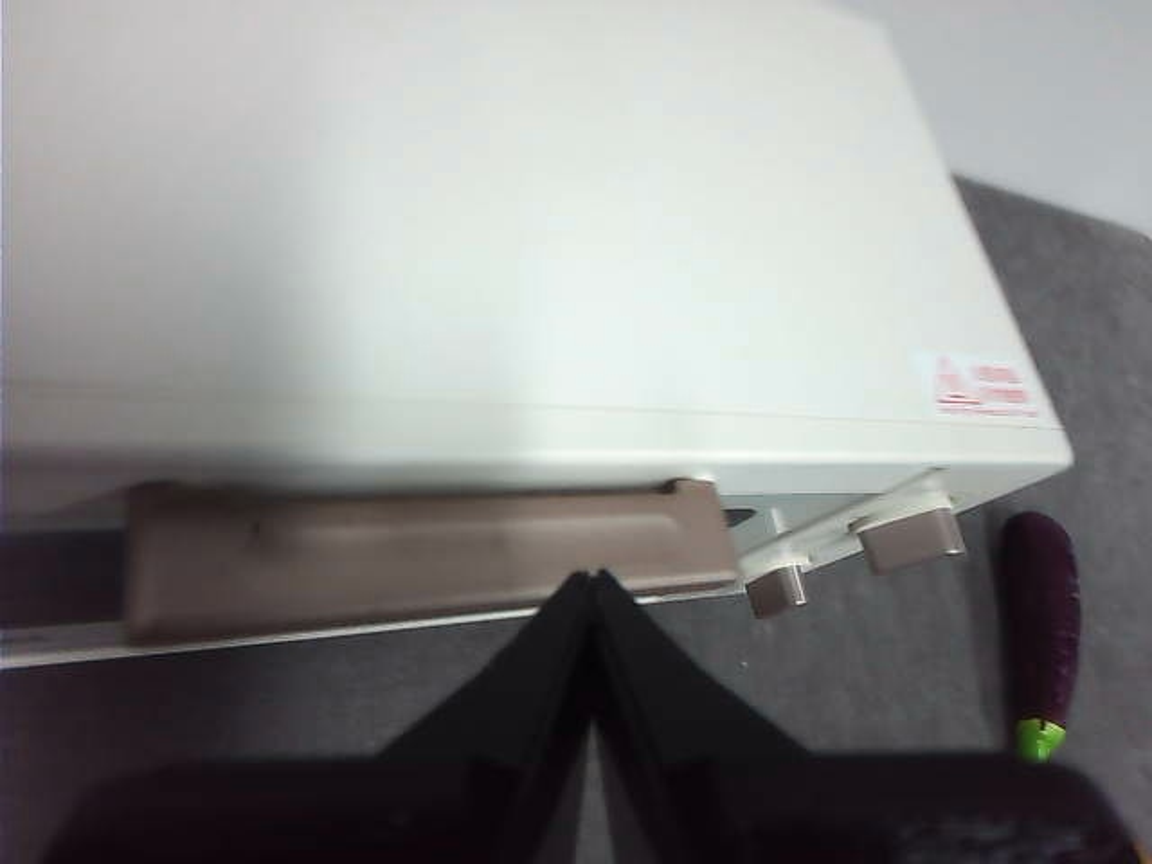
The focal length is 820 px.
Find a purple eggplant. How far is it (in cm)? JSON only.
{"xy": [1037, 580], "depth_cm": 52.4}
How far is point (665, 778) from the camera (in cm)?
7.2
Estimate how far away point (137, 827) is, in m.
0.05
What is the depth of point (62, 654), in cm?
25.8
